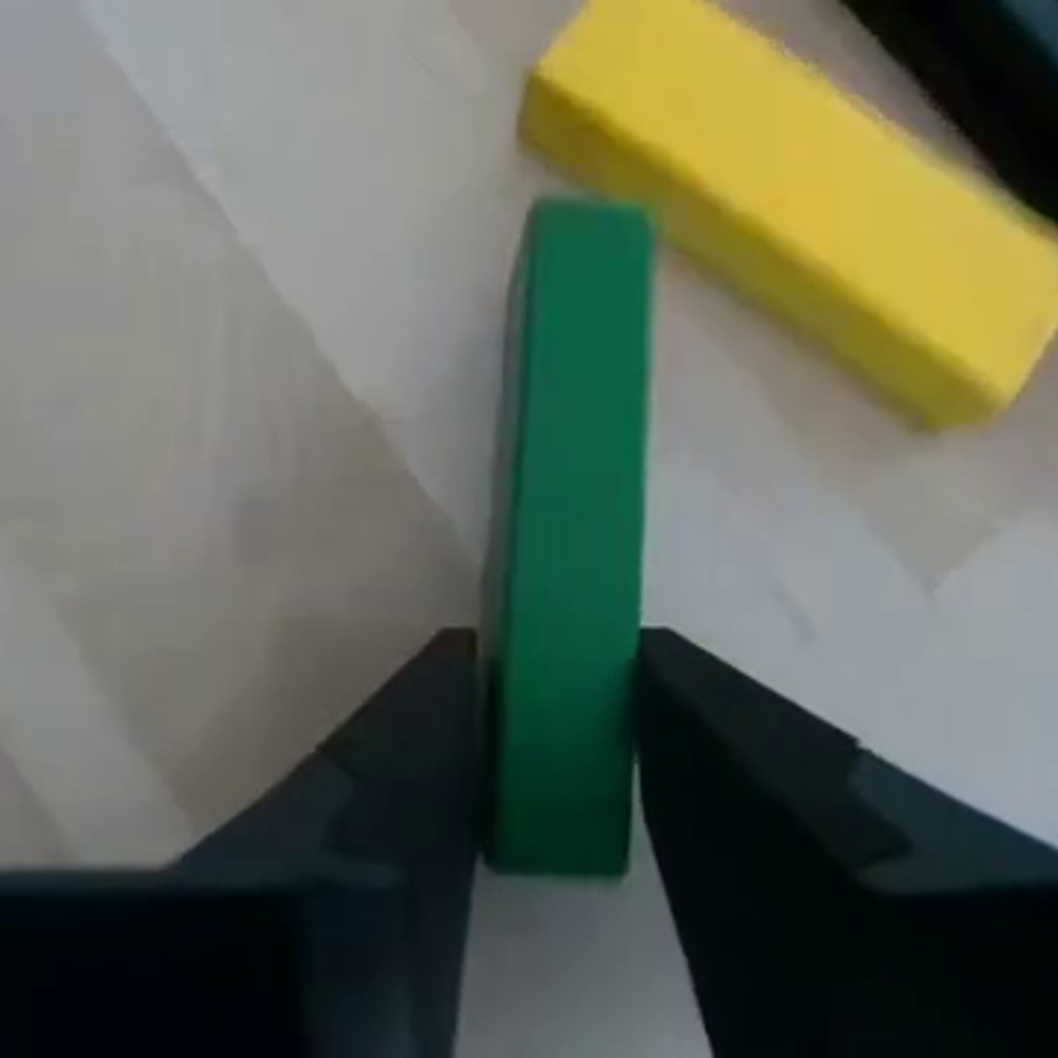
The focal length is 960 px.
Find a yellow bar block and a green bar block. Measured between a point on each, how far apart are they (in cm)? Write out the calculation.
Yellow bar block: pixel (803, 201), depth: about 12.2 cm
Green bar block: pixel (577, 530), depth: about 10.5 cm
Offset across the image: about 5.3 cm
Depth offset = 12.2 - 10.5 = 1.7 cm
Distance = sqrt(offset across the image^2 + depth offset^2) = sqrt(5.3^2 + 1.7^2) = 5.6 cm
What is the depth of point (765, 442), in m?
0.132
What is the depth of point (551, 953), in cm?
11.6
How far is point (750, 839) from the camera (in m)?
0.073
